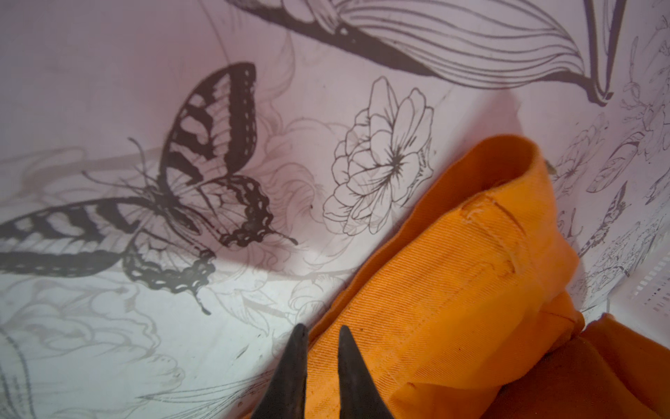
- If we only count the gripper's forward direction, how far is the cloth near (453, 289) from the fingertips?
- To be level with the cloth near (453, 289), the gripper must still advance 32mm.
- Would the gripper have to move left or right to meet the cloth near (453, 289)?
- To center on the cloth near (453, 289), the arm must translate right.
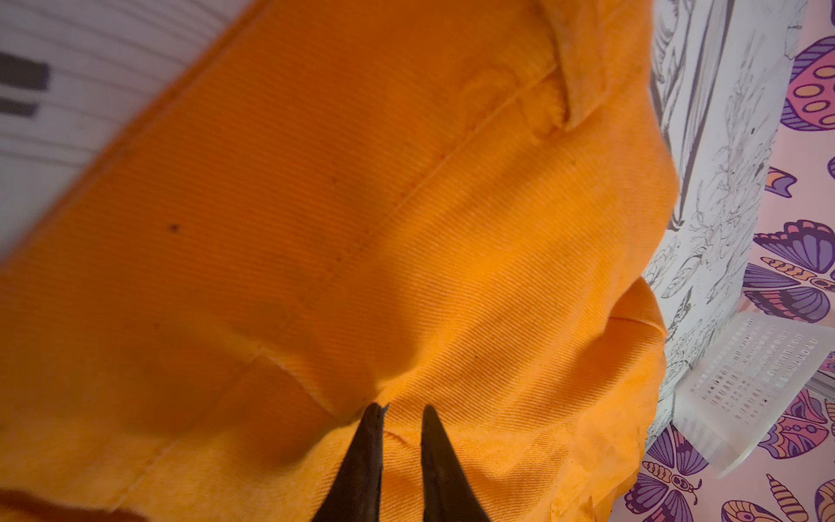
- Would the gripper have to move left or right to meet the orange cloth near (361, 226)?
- To center on the orange cloth near (361, 226), the arm must translate left.
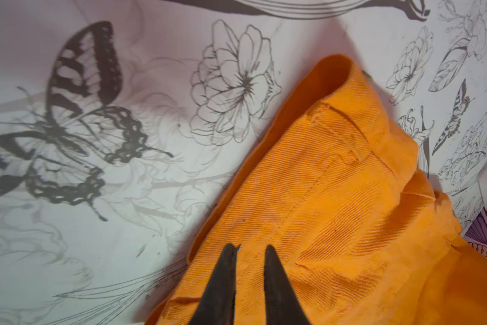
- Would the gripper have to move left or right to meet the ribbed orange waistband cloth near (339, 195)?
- To center on the ribbed orange waistband cloth near (339, 195), the arm must translate right.
